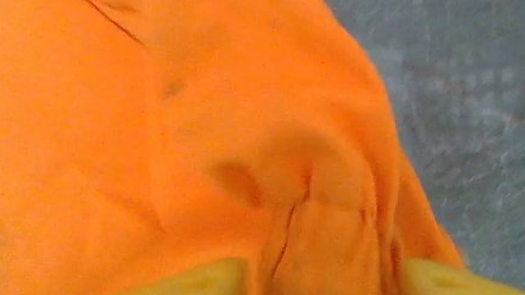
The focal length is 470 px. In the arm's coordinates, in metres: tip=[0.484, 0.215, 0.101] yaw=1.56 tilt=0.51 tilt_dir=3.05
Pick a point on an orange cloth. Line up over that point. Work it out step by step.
Orange cloth: at (161, 108)
Where the gripper would land: (321, 251)
Error right in the picture ≈ -0.051 m
Error up in the picture ≈ 0.036 m
Picture right, in the arm's axes = (cos(yaw), sin(yaw)) = (cos(1.56), sin(1.56)) = (0.011, 1.000)
Picture up, in the arm's axes = (-sin(yaw), cos(yaw)) = (-1.000, 0.011)
Move = error right × picture right + error up × picture up = -0.051 × (0.011, 1.000) + 0.036 × (-1.000, 0.011) = (-0.037, -0.051) m
Goal = tip + move = (0.484, 0.215) + (-0.037, -0.051) = (0.447, 0.164) m
Length of the move = √((-0.037)² + (-0.051)²) = 0.063 m
Lined up to begin with (within 0.02 m)? 0.063 ≥ 0.02, so no
